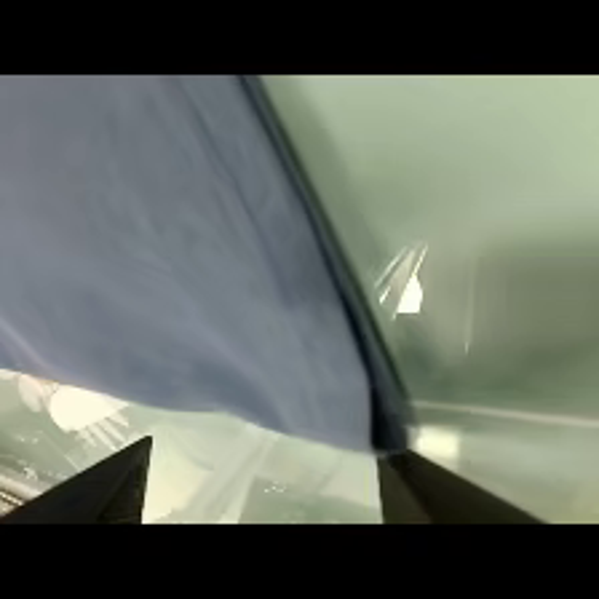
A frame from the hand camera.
Operator: am i right that the spot at [477, 260] is further from camera than the spot at [458, 423]
Answer yes or no.
Robot: no
Operator: What's the depth of the spot at [506, 185] in this frame?
Robot: 11 cm
Operator: Find the real distance, not the image one, between the spot at [506, 185] and the spot at [562, 386].
Robot: 5 cm
Operator: Depth reading at the spot at [407, 209]?
Robot: 13 cm
